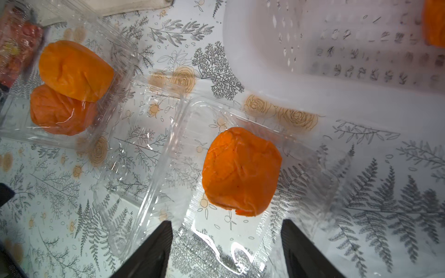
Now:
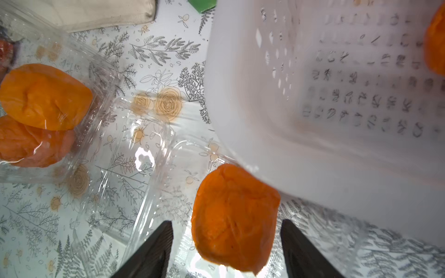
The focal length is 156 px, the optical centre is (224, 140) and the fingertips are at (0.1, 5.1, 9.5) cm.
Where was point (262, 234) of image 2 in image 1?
[265, 179]
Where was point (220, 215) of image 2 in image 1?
[229, 161]
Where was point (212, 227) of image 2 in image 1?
[221, 171]
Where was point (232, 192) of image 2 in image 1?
[239, 145]
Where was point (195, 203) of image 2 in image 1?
[206, 159]
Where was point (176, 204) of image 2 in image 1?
[186, 171]
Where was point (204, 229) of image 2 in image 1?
[213, 174]
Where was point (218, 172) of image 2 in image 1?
[227, 130]
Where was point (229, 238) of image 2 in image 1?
[236, 179]
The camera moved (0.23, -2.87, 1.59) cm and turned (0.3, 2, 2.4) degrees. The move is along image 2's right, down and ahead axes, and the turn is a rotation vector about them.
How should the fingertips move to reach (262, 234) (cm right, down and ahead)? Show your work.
Match in image 1: (265, 179)
Lens distortion: small
Without the rotation = (265, 179) rotated by (-0.3, -2, -2.4) degrees = (261, 178)
Disparity in y = 178 - 234 = -56 px
Pixels from centre = 178 - 140 = 38 px
Depth = (focal length × move down - pixels from centre × move ahead) / disparity = (156 × (-2.87) - 38 × 1.59) / (-56) = (-447.72 - 60.42) / (-56) = -508.14 / (-56) = 9.1 cm
Right of the camera ≈ 2.2 cm
Down from the camera ≈ 5.1 cm
Offset = (right, down, depth) - fingertips = (2.2, 5.1, 9.1) - (0.1, 5.1, 9.5) = (2.1, 0.0, -0.4) cm
Between the fingers? maybe
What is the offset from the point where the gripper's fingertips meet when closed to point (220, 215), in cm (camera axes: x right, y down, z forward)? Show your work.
Match in image 1: (229, 161)
Lens distortion: small
Without the rotation = (229, 161) rotated by (-0.3, -2, -2.4) degrees = (224, 162)
Disparity in y = 162 - 215 = -53 px
Pixels from centre = 162 - 140 = 22 px
Depth = (focal length × move down - pixels from centre × move ahead) / disparity = (156 × (-2.87) - 22 × 1.59) / (-53) = (-447.72 - 34.98) / (-53) = -482.7 / (-53) = 9.1 cm
Right of the camera ≈ -0.2 cm
Down from the camera ≈ 4.1 cm
Offset = (right, down, depth) - fingertips = (-0.2, 4.1, 9.1) - (0.1, 5.1, 9.5) = (-0.3, -1.0, -0.4) cm
Between the fingers? maybe
